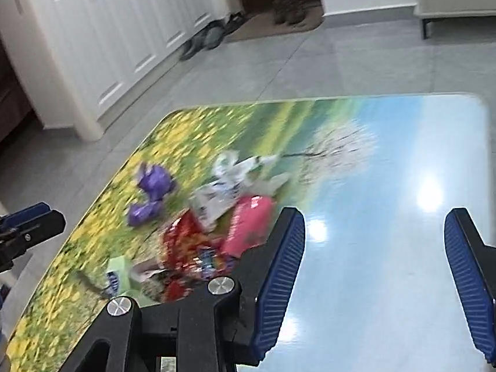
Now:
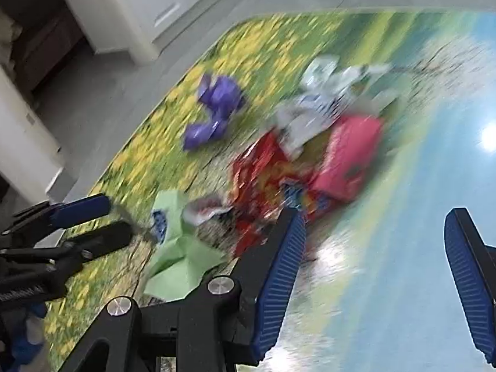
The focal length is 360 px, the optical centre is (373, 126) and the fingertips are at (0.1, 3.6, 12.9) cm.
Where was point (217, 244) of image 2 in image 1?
[158, 298]
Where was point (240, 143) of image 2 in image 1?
[171, 220]
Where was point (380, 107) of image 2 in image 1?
[275, 187]
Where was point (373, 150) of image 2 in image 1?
[267, 221]
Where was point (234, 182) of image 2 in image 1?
[164, 249]
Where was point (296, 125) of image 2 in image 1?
[211, 205]
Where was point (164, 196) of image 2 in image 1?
[115, 261]
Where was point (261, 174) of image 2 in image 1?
[183, 242]
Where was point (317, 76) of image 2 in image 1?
[223, 166]
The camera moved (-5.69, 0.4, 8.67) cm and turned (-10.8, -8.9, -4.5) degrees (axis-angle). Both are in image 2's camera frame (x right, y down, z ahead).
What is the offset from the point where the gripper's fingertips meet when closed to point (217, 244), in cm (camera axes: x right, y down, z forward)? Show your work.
In image 1: (158, 298)
Lens distortion: too large to triangulate
Depth ≈ 27.3 cm
Right of the camera ≈ -13.3 cm
Down from the camera ≈ 10.1 cm
From the fingertips = (right, down, depth) − fingertips = (-13.3, 10.1, 27.3) − (0.1, 3.6, 12.9) = (-13.4, 6.5, 14.4) cm
Would the fingertips close on that exact spot? no
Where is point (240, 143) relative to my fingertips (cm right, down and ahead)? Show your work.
In image 1: (171, 220)
Lens distortion: too large to triangulate
Depth ≈ 35.7 cm
Right of the camera ≈ -13.9 cm
Down from the camera ≈ 1.8 cm
From the fingertips = (right, down, depth) − fingertips = (-13.9, 1.8, 35.7) − (0.1, 3.6, 12.9) = (-14.0, -1.8, 22.8) cm
Would the fingertips close on that exact spot? no
